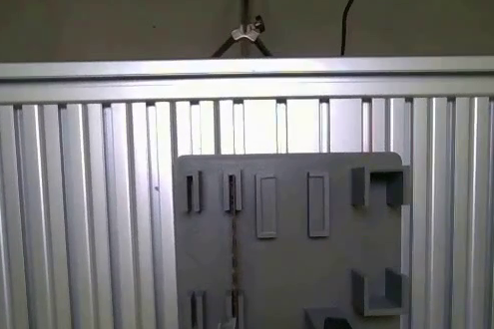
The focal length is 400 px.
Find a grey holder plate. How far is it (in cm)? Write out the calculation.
Location: (319, 216)
Opposite edges: (177, 270), (399, 266)
Size in pixels = √((399 - 177)² + (270 - 266)²) = 222 px
Real size ≈ 20.6 cm
Distance = focal length · real size / size in pixels = 400 · 20.6 / 222 = 37.1 cm
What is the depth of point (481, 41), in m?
1.115
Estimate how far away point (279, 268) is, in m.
0.362
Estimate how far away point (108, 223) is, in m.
0.363
